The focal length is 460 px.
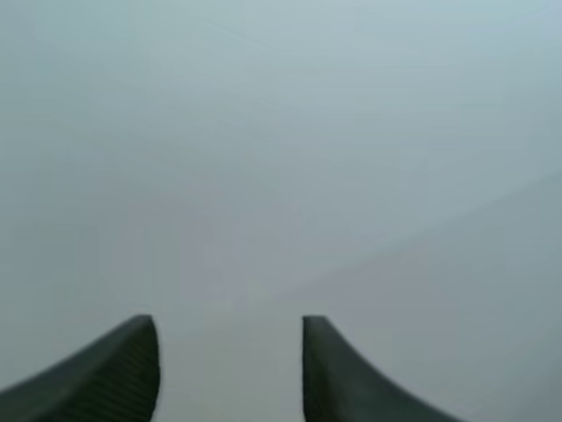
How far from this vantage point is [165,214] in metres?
0.407

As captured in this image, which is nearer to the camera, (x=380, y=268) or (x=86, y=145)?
(x=86, y=145)

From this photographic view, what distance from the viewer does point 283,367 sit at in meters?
0.463

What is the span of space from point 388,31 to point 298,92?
0.084m

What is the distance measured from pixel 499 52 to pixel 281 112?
0.178m

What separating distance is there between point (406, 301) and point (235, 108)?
23.9 cm

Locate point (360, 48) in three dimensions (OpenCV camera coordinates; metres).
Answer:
(0.062, -0.127, 0.356)

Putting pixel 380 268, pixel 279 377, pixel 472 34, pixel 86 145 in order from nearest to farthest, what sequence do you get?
pixel 472 34, pixel 86 145, pixel 380 268, pixel 279 377

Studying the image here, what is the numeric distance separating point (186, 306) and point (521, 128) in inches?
13.35

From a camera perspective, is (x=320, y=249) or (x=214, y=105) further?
(x=320, y=249)

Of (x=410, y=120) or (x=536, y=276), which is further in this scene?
(x=536, y=276)

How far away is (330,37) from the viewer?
1.158 ft

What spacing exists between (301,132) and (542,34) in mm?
202

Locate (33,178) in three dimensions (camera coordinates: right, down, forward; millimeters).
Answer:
(-217, -29, 397)

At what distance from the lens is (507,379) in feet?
1.519

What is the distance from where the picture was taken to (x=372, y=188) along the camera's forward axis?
0.396 m

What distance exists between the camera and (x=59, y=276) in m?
0.432

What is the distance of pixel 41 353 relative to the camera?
0.463 meters

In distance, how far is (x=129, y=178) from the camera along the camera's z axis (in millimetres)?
395

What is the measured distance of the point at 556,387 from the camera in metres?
0.466

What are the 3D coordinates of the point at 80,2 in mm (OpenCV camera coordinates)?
(-153, -159, 346)

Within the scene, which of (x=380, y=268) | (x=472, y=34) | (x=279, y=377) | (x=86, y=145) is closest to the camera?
(x=472, y=34)

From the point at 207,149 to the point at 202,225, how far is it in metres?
0.069
